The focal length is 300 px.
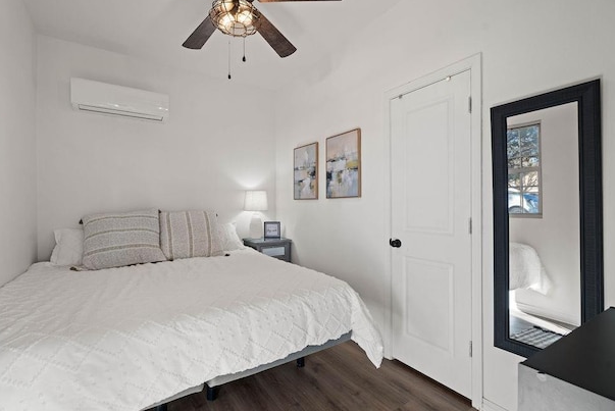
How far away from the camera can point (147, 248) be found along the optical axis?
259cm

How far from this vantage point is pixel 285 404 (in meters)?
1.79

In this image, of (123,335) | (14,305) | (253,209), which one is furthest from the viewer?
(253,209)

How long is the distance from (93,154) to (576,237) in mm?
3688

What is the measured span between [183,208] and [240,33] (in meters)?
1.88

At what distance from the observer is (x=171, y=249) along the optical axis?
2.72 m

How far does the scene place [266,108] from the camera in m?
3.92

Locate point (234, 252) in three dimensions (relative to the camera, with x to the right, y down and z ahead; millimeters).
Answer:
(-745, 474, 3015)

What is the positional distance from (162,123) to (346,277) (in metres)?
2.51

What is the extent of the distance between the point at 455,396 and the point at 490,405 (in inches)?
8.5

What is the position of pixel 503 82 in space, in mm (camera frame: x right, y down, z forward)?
(1082, -684, 1679)

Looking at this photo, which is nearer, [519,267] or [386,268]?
[519,267]

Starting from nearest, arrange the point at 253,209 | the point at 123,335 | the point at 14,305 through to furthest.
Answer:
the point at 123,335
the point at 14,305
the point at 253,209

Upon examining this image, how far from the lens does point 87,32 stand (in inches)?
101

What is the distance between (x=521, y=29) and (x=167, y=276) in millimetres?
2587

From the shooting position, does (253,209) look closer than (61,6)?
No

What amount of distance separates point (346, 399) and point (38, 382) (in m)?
1.54

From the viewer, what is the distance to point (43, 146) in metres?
2.65

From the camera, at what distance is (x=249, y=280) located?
6.37 ft

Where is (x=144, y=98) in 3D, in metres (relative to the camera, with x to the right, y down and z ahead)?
(-1.62, -1.06, 2.92)

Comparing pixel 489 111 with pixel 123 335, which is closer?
pixel 123 335

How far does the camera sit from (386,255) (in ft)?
7.85

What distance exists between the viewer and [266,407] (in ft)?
5.77
